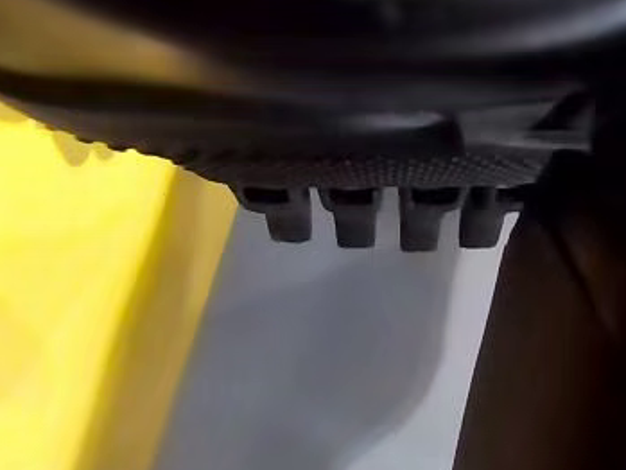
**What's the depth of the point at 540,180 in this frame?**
6.5 cm.

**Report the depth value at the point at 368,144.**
6.5 cm.

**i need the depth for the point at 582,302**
4.5 cm.

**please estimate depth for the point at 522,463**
5.1 cm.

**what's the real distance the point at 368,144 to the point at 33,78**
3.5 cm.

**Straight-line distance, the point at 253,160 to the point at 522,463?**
5.1 cm.

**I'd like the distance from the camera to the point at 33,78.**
6.0 cm.

